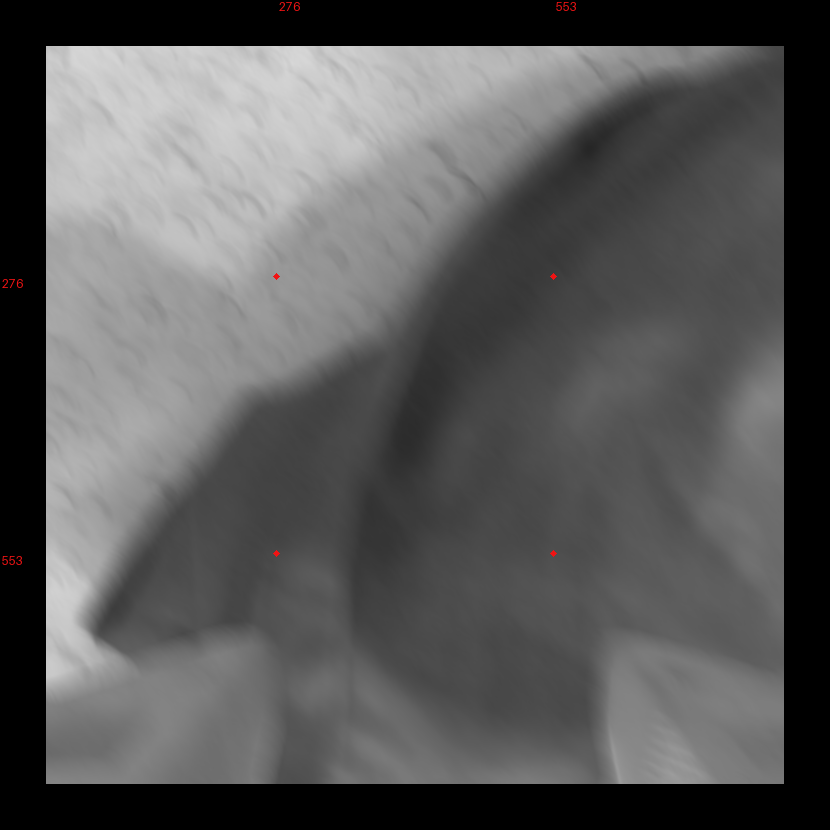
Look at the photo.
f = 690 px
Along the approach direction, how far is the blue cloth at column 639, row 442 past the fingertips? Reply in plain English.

Looks like 4.3 cm.

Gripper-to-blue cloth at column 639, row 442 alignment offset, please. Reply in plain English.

Shift 3.7 cm right and 1.2 cm up.

